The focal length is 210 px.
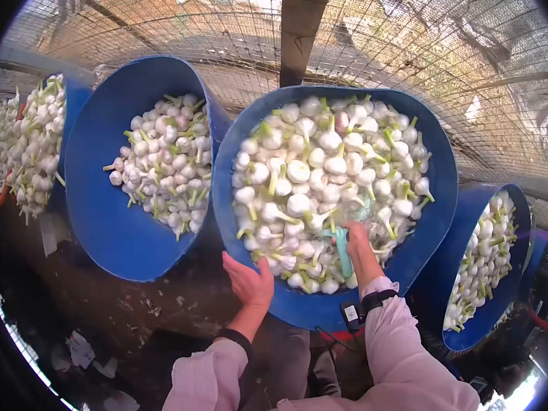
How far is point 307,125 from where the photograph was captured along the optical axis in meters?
0.454

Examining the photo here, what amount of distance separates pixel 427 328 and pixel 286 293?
0.536m

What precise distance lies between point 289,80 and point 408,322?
53.6 cm

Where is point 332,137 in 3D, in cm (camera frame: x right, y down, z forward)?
(13.1, -15.3, 44.8)

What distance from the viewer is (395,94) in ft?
1.257

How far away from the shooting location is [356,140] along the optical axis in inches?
18.09

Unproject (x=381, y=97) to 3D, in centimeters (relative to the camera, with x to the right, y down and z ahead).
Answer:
(25.9, -26.0, 41.2)

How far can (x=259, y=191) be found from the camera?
0.496 m

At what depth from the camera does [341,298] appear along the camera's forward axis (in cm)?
55.5

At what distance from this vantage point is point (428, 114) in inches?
14.94

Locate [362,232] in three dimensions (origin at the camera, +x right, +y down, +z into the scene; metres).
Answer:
(0.209, 0.064, 0.466)

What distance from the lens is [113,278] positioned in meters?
0.995

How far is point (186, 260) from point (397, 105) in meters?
1.049

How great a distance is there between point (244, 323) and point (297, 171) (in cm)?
33.3

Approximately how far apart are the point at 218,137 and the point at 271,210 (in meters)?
0.211

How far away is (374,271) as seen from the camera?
15.48 inches

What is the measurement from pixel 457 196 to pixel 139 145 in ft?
3.147

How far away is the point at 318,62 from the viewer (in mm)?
336
